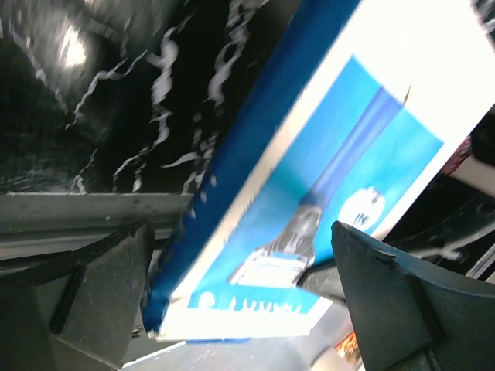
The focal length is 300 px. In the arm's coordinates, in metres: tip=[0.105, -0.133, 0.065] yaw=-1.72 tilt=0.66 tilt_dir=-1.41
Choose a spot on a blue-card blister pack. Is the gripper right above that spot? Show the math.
Blue-card blister pack: pixel (372, 89)
Where the gripper would land: (244, 227)
Error right in the image ≈ 0.050 m
Error up in the image ≈ 0.064 m
Image right, in the arm's axes = (cos(yaw), sin(yaw)) = (cos(-1.72), sin(-1.72)) = (-0.149, -0.989)
Image up, in the arm's axes = (-sin(yaw), cos(yaw)) = (0.989, -0.149)
Move = error right · image right + error up · image up = 0.050 · (-0.149, -0.989) + 0.064 · (0.989, -0.149) = (0.056, -0.059) m
Goal = tip + move = (0.105, -0.133) + (0.056, -0.059) = (0.161, -0.192) m
Distance to move = √(0.056² + (-0.059)²) = 0.081 m
Lined up (within 0.02 m)? 0.081 ≥ 0.02, so no
